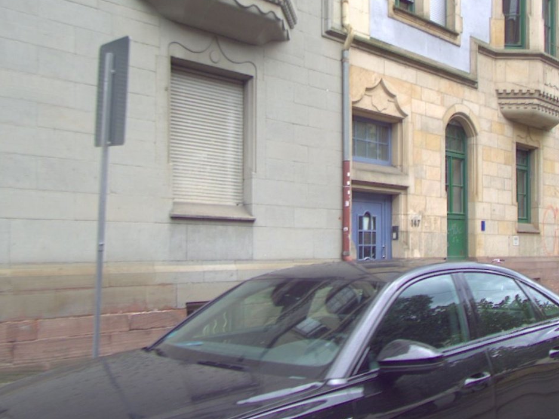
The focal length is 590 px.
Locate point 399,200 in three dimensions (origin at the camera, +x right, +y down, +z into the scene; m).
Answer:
(2.15, -0.15, 10.70)

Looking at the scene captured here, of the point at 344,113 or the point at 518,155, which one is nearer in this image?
the point at 344,113

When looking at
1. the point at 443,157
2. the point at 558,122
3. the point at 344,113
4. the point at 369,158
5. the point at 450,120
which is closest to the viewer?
the point at 344,113

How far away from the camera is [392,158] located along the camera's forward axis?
10.8 m

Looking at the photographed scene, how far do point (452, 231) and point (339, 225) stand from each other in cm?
363

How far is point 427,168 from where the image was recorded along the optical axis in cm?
1103

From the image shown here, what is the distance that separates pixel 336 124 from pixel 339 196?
1.08 meters

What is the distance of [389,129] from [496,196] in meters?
3.38

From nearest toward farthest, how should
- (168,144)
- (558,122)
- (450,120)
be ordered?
(168,144) → (450,120) → (558,122)

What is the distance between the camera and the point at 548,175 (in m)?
14.6

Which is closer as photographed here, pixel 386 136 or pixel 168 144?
pixel 168 144

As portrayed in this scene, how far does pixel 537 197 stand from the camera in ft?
46.3

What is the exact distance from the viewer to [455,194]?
1258 centimetres

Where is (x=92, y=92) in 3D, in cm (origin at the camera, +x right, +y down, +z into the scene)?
(-213, -127, 676)

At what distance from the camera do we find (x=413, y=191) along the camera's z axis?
35.3ft

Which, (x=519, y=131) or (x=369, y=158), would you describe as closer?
(x=369, y=158)

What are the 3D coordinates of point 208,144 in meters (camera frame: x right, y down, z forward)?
(-0.96, -0.85, 8.04)

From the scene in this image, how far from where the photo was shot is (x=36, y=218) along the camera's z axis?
622 centimetres

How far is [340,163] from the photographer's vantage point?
9435 mm

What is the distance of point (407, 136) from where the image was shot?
1067cm

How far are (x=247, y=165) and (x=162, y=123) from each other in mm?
1480

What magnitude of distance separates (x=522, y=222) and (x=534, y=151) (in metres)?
1.81

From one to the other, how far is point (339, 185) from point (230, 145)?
6.67ft
